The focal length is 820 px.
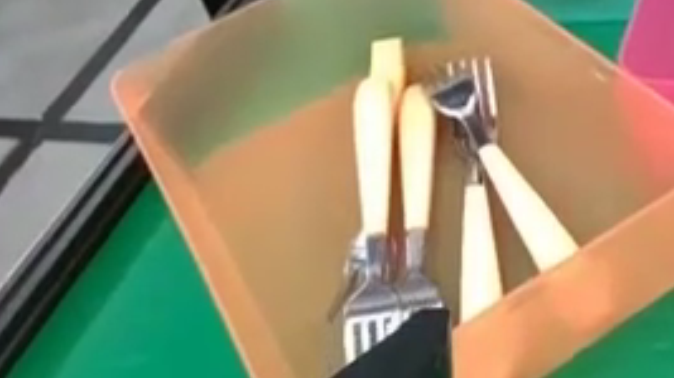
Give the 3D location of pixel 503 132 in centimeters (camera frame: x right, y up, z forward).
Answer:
(8.6, 2.9, 41.5)

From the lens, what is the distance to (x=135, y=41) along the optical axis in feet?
7.515

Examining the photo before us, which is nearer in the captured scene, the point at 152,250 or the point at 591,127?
the point at 591,127

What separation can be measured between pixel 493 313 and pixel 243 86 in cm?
24.1

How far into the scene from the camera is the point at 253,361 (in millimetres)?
297

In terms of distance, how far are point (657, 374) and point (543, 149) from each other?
0.135m

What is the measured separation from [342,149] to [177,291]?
109 mm

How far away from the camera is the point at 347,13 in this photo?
1.515ft

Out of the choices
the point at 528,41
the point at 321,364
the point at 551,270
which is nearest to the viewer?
the point at 551,270

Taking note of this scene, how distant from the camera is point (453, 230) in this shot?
1.248 feet

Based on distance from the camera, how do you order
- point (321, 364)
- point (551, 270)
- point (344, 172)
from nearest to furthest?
point (551, 270)
point (321, 364)
point (344, 172)

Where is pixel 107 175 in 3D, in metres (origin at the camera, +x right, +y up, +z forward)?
(-0.119, 0.007, 0.467)

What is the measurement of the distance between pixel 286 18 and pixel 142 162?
0.361ft

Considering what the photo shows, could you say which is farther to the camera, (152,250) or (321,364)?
(152,250)

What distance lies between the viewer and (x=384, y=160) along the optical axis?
1.340 ft

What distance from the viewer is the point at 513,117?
41.7cm

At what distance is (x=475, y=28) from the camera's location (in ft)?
1.442

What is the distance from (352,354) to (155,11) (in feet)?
7.125

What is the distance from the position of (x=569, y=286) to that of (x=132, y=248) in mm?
249

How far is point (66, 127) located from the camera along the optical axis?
209.8cm

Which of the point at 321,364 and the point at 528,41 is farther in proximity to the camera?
the point at 528,41

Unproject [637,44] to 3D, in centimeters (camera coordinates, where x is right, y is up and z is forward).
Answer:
(13.1, 6.4, 34.3)

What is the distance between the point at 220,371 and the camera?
1.211 ft
